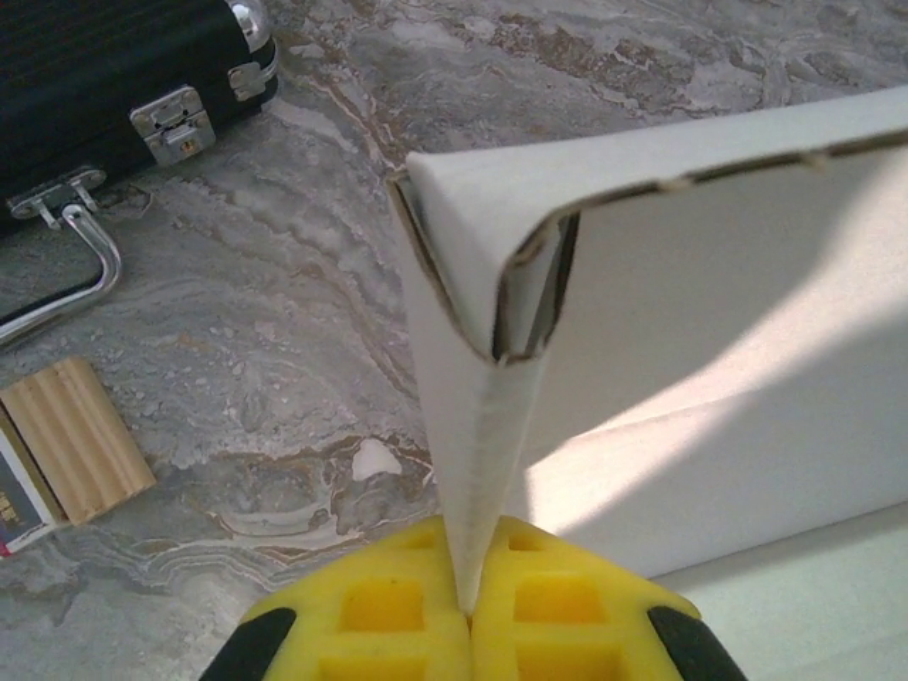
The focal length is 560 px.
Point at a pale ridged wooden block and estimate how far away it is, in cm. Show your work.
Position in the image: (82, 447)
Endpoints: (39, 371), (115, 504)
Size in the image = sqrt((115 - 39)^2 + (504 - 371)^2) = 153 px
True size: about 6.0 cm
Depth = focal length * true size / size in the image = 560 * 6.0 / 153 = 22.0 cm
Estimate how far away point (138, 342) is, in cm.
23.7
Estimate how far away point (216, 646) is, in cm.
22.4
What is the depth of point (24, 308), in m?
0.222
